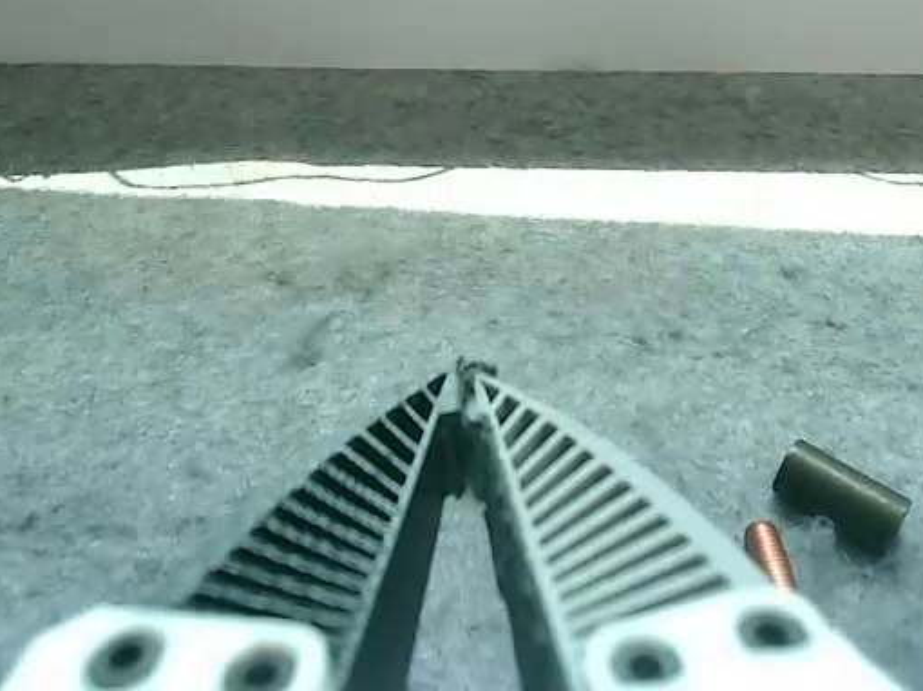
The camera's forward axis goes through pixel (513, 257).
> Suppose the camera sits at the origin with axes x right, y down, z forward. Where, in cm, is the metal cylinder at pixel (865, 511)?
(9.7, 7.0, 22.7)
> Along the camera axes (x right, y down, z forward), how far is the copper bolt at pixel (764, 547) from the camera in each direction? Give signed values in cm.
(6.9, 8.0, 22.6)
